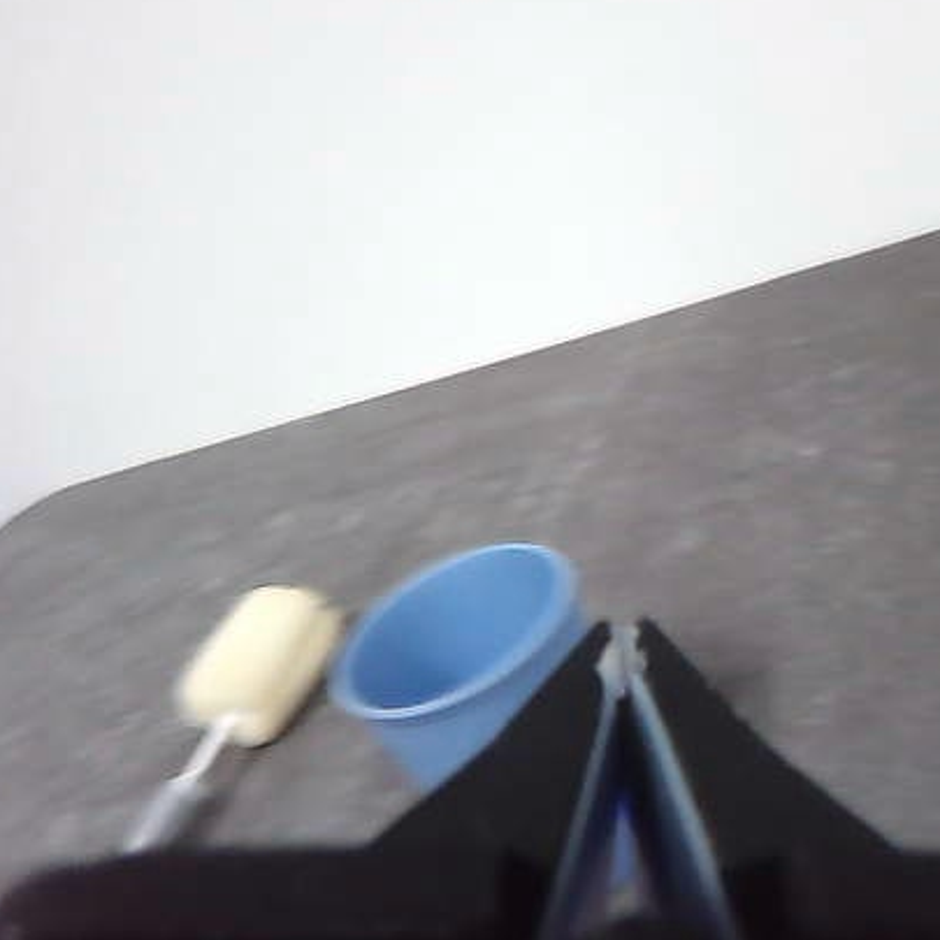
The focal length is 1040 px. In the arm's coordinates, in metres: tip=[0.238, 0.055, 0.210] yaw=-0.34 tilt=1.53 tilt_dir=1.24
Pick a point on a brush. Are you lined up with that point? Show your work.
Brush: pixel (247, 683)
Where the gripper would land if lowered vertically: below the picture
Offset right in the picture ≈ -0.252 m
Offset up in the picture ≈ 0.318 m
Picture right, in the arm's axes = (cos(yaw), sin(yaw)) = (cos(-0.34), sin(-0.34)) = (0.943, -0.333)
Picture up, in the arm's axes = (-sin(yaw), cos(yaw)) = (0.333, 0.943)
Move = offset right × picture right + offset up × picture up = -0.252 × (0.943, -0.333) + 0.318 × (0.333, 0.943) = (-0.132, 0.384) m
Goal = tip + move = (0.238, 0.055) + (-0.132, 0.384) = (0.106, 0.439) m
Length of the move = √((-0.132)² + 0.384²) = 0.406 m
Lined up (within 0.02 m)? 0.406 ≥ 0.02, so no
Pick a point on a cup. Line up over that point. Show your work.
Cup: pixel (460, 644)
Where the gripper would land if lowered vertically: below the picture
Offset right in the picture ≈ -0.101 m
Offset up in the picture ≈ 0.207 m
Picture right, in the arm's axes = (cos(yaw), sin(yaw)) = (cos(-0.34), sin(-0.34)) = (0.943, -0.333)
Picture up, in the arm's axes = (-sin(yaw), cos(yaw)) = (0.333, 0.943)
Move = offset right × picture right + offset up × picture up = -0.101 × (0.943, -0.333) + 0.207 × (0.333, 0.943) = (-0.026, 0.229) m
Goal = tip + move = (0.238, 0.055) + (-0.026, 0.229) = (0.212, 0.284) m
Length of the move = √((-0.026)² + 0.229²) = 0.230 m
Already lined up (within 0.02 m)? 0.230 ≥ 0.02, so no
